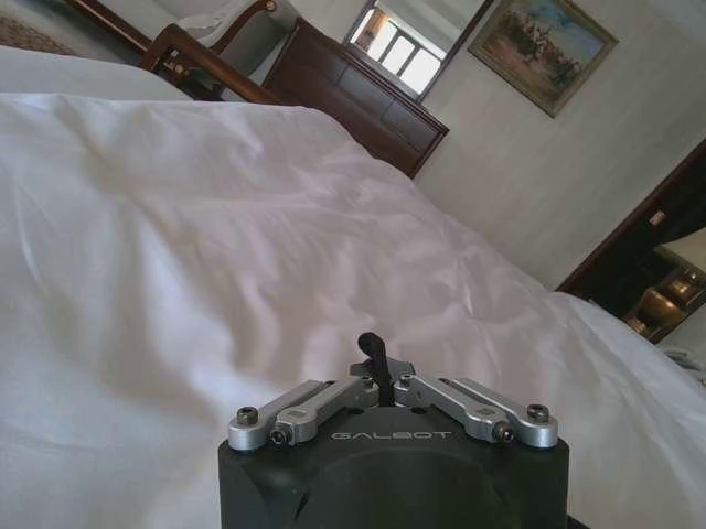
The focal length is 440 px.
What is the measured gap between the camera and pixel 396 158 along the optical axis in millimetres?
2871

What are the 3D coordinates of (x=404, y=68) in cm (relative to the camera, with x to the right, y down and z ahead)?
(34.8, -143.8, 308.4)

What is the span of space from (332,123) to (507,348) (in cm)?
91.8

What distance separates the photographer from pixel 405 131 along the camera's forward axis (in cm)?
281.3

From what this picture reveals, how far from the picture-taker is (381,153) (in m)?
2.867

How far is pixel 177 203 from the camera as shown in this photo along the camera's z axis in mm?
327

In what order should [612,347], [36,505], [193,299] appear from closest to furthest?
[36,505] → [193,299] → [612,347]

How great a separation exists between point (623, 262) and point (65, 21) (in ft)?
13.578

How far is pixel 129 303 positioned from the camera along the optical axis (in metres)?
0.211

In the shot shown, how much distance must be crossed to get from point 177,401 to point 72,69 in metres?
1.027

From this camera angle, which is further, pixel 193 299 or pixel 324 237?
pixel 324 237

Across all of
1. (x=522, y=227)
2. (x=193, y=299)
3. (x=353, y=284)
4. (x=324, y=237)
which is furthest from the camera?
(x=522, y=227)

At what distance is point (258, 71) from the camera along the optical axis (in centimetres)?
289.2

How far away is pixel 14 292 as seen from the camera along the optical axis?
167 mm

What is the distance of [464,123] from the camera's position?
3.205 metres

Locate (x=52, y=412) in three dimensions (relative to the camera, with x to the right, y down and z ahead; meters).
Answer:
(-0.108, 0.051, 0.153)

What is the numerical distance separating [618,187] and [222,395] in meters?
3.754

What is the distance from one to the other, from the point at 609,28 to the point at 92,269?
12.089 feet

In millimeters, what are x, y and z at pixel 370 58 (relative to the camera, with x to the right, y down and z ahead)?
(104, -1502, 3070)

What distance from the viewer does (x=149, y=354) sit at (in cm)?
20.2

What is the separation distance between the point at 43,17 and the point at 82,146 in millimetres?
3028

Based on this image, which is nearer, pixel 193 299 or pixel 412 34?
pixel 193 299

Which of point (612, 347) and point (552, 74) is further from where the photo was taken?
point (552, 74)
